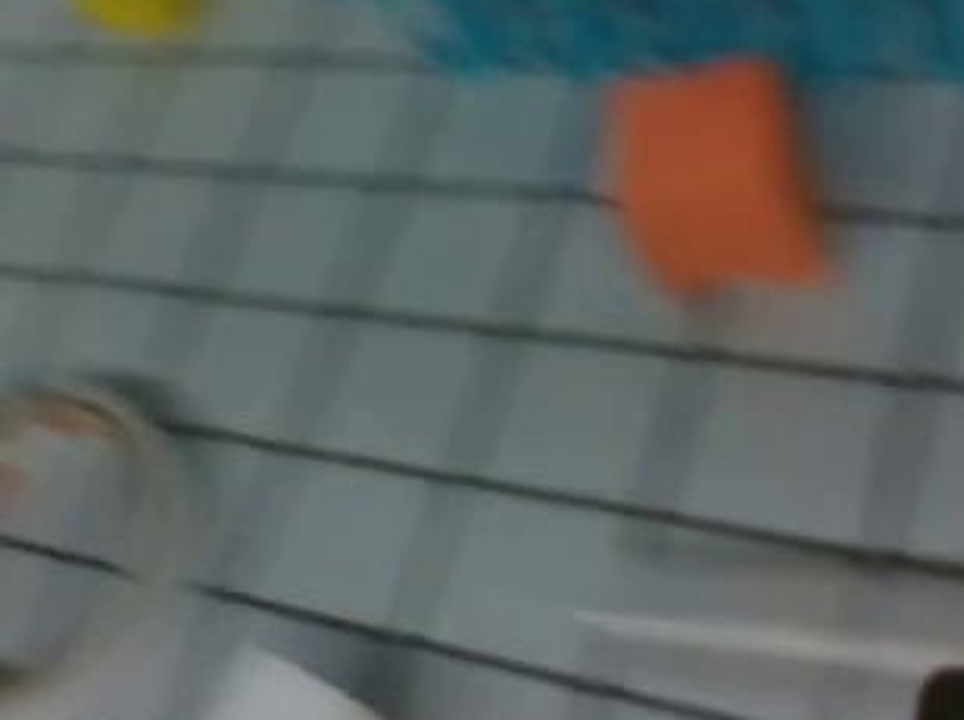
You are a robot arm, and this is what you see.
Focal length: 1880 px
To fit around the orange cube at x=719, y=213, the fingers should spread 0.04 m.
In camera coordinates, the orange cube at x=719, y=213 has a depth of 0.39 m.
